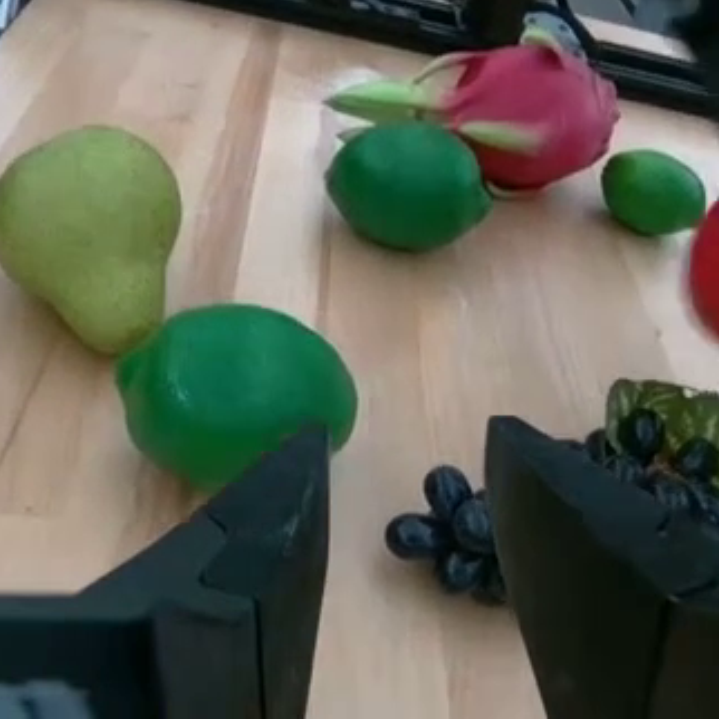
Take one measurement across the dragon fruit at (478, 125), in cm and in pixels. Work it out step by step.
True size ~ 8.9 cm
Edge pixels: (458, 54), (498, 194)
Size in pixels = sqrt((498 - 458)**2 + (194 - 54)**2) = 146 px
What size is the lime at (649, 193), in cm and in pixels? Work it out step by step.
True size ~ 5.9 cm
Edge pixels: (604, 193), (704, 193)
Size in pixels = 704 - 604 = 100 px
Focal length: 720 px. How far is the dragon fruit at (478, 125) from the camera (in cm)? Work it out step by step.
Distance = focal length * true size / size in pixels = 720 * 8.9 / 146 = 43.9 cm
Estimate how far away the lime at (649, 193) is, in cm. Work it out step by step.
Distance = focal length * true size / size in pixels = 720 * 5.9 / 100 = 42.5 cm
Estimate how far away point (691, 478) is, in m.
0.280
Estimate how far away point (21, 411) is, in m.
0.279
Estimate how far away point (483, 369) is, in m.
0.352
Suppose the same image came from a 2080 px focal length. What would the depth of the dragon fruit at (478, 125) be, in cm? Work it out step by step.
Distance = focal length * true size / size in pixels = 2080 * 8.9 / 146 = 126.8 cm
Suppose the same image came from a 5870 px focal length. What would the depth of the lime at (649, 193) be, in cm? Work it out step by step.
Distance = focal length * true size / size in pixels = 5870 * 5.9 / 100 = 346.3 cm
